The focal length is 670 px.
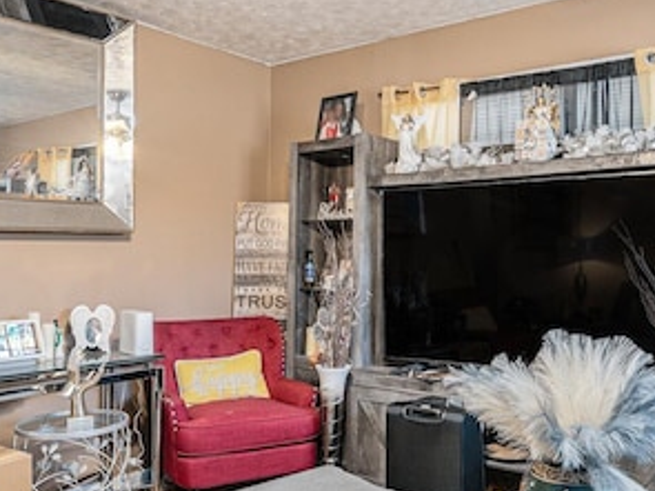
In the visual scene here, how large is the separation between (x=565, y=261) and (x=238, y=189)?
7.26 feet

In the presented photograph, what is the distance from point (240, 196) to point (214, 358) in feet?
3.92

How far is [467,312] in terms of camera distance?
3.28 meters

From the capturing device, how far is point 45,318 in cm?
347

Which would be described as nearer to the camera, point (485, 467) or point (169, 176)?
point (485, 467)

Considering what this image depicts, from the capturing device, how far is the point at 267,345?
378 centimetres

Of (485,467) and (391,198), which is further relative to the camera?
(391,198)

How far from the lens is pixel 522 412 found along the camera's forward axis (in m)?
1.30

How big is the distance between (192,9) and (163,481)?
94.8 inches

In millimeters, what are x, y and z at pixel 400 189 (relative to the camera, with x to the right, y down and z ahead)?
(407, -299, 3562)

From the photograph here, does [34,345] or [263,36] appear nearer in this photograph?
[34,345]

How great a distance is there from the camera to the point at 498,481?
310 cm

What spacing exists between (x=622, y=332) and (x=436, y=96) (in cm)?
163

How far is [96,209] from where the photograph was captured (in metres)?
3.57

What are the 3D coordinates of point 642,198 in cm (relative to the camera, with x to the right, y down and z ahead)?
(135, -20, 272)

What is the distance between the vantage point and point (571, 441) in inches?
49.0

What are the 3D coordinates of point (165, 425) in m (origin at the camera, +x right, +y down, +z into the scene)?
(-0.75, 0.85, 3.24)

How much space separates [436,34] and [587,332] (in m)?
1.86

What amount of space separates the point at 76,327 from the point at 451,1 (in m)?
2.43

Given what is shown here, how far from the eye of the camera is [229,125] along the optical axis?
430cm

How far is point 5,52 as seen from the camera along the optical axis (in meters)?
3.26
